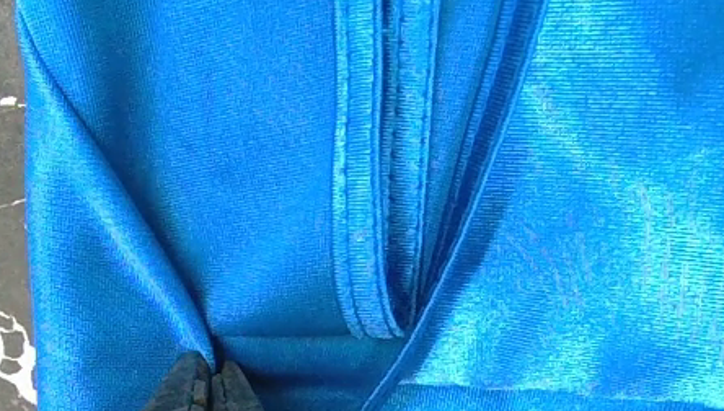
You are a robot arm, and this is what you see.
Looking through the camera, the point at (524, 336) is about 12.7 centimetres away.
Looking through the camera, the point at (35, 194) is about 12.6 centimetres away.
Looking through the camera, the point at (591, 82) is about 11.8 centimetres away.
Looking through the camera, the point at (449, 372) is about 12.9 centimetres away.
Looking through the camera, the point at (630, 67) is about 11.7 centimetres away.
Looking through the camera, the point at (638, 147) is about 12.0 centimetres away.
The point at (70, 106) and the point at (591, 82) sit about 8.6 centimetres from each other.
